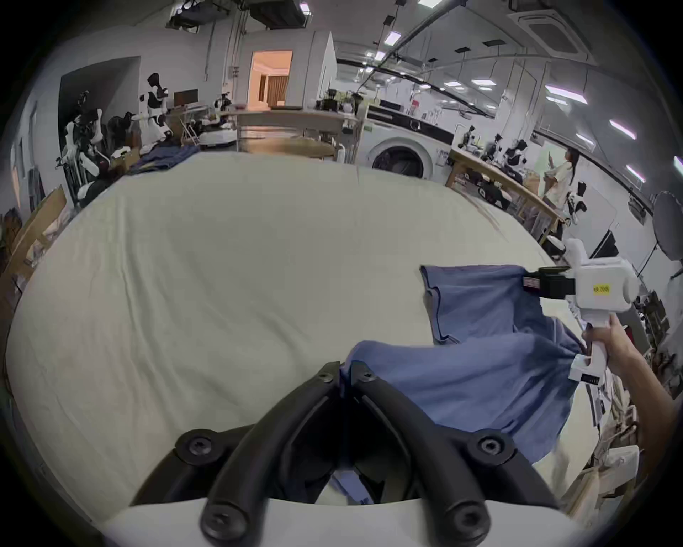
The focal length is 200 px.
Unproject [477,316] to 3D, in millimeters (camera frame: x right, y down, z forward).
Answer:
(217, 67, 274)

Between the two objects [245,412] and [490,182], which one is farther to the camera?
[490,182]

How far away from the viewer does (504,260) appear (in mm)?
458

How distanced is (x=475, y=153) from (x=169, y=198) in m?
7.14

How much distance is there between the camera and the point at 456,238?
18.41 inches

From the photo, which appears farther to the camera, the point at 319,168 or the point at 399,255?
the point at 319,168

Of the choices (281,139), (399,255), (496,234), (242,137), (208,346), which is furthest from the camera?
(281,139)

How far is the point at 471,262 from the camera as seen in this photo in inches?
15.83

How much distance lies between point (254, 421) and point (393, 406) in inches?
5.95

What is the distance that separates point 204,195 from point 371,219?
0.40 metres

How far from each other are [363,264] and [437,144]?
1186mm

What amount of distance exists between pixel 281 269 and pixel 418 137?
3.964 feet

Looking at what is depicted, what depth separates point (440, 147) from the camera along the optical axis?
1019 millimetres

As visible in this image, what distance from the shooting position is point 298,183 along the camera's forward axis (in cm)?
51.0

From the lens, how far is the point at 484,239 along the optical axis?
0.51 meters

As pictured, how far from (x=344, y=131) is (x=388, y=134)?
0.35m

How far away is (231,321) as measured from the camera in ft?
0.69

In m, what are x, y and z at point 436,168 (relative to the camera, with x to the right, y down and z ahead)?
(0.628, -0.700, 1.138)

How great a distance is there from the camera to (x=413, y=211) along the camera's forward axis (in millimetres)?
518

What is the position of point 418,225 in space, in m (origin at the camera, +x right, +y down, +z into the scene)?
(0.190, -0.120, 0.467)

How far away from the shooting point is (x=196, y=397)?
144 millimetres

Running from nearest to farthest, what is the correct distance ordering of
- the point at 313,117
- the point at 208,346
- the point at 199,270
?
the point at 208,346 < the point at 199,270 < the point at 313,117

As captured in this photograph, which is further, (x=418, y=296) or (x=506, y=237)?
(x=506, y=237)
